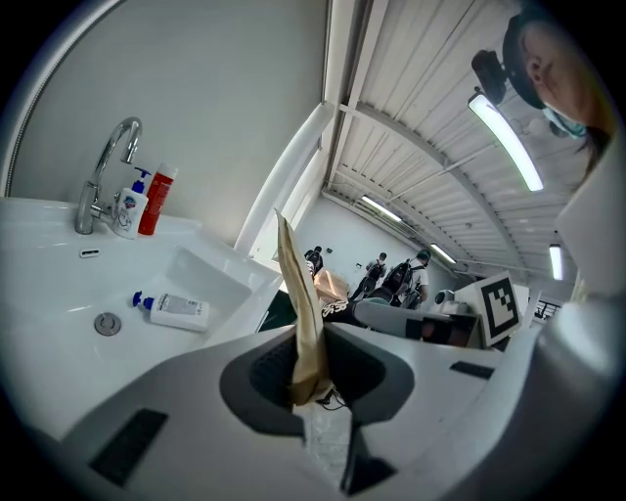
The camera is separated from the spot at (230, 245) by 133.9 cm.
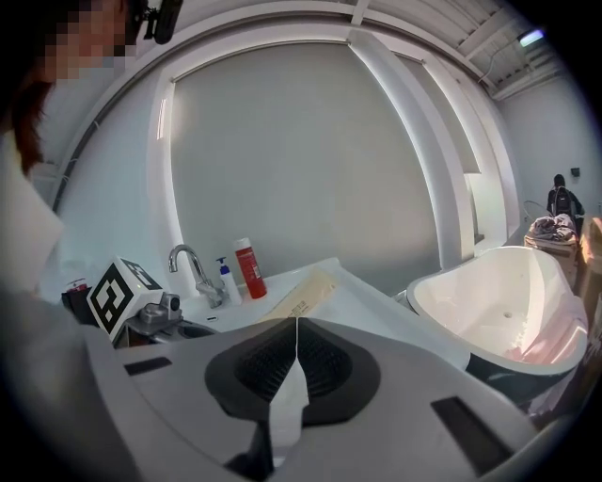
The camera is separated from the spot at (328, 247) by 70.7 cm.
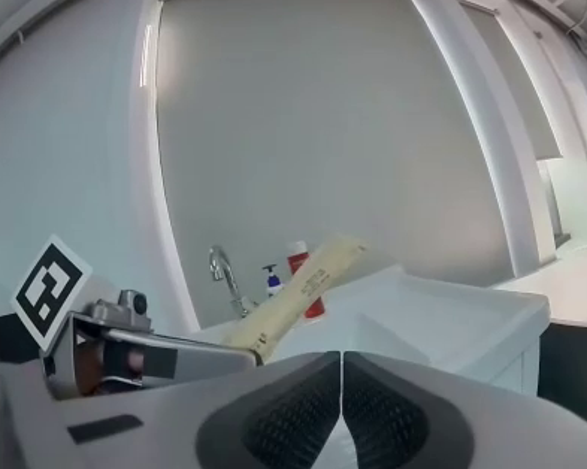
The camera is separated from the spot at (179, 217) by 82.2 cm.
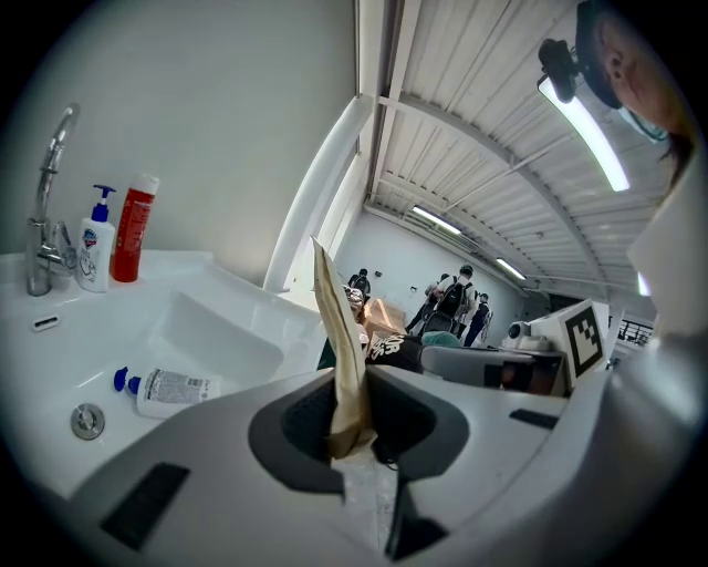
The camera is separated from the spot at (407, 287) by 399.0 cm.
